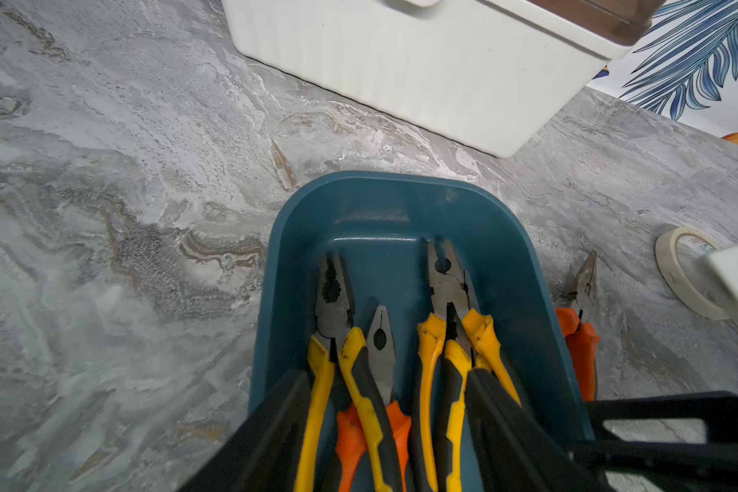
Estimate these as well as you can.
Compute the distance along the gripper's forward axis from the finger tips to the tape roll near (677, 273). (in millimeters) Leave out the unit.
173
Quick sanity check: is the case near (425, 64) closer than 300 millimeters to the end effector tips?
Yep.
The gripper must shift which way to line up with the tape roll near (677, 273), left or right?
right
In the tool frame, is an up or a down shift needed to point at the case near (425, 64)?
up
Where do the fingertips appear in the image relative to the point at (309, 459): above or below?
Above.
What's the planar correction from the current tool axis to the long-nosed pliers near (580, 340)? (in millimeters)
135 right, 63 down
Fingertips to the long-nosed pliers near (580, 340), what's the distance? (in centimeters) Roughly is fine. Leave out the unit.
17
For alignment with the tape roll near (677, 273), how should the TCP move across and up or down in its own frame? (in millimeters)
300 right, 77 down
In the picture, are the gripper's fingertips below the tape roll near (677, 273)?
Yep.
